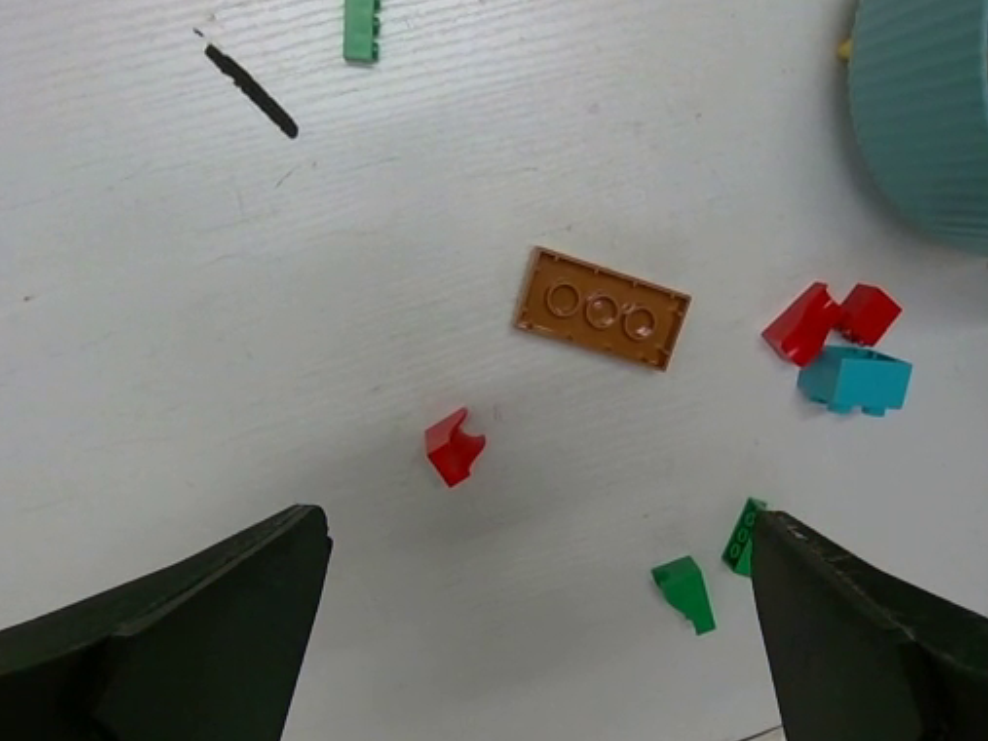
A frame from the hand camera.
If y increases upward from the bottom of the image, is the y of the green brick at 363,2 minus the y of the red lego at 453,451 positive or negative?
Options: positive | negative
positive

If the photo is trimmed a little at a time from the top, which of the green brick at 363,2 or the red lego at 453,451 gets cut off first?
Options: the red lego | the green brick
the green brick

